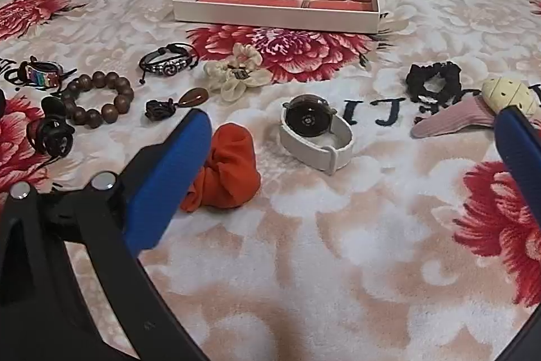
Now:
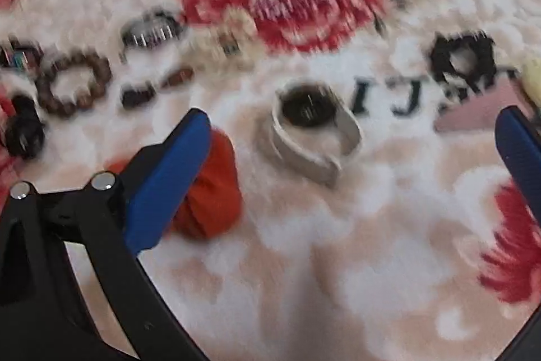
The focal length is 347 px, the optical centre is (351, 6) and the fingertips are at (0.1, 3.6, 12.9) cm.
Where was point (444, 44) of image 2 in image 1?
[418, 71]
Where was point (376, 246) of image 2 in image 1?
[368, 214]
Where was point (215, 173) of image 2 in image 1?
[239, 155]
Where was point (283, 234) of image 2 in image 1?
[293, 205]
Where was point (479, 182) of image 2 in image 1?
[450, 170]
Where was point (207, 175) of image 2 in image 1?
[232, 155]
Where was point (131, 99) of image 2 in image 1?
[156, 112]
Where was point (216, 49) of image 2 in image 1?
[229, 75]
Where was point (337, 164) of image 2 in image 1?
[335, 154]
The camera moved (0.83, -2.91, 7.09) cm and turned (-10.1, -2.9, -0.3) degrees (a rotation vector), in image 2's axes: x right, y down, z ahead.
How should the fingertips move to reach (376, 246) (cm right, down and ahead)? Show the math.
In image 1: (368, 214)
Lens distortion: too large to triangulate
Depth ≈ 16.0 cm
Right of the camera ≈ 1.4 cm
Down from the camera ≈ 13.5 cm
Offset = (right, down, depth) - fingertips = (1.4, 13.5, 16.0) - (0.1, 3.6, 12.9) = (1.3, 9.9, 3.1) cm
Would the fingertips close on that exact spot? no
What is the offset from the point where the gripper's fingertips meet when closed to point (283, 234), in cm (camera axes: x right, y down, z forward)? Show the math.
In image 1: (293, 205)
Lens distortion: too large to triangulate
Depth ≈ 16.1 cm
Right of the camera ≈ -3.8 cm
Down from the camera ≈ 12.8 cm
Offset = (right, down, depth) - fingertips = (-3.8, 12.8, 16.1) - (0.1, 3.6, 12.9) = (-3.9, 9.2, 3.2) cm
Would the fingertips close on that exact spot? no
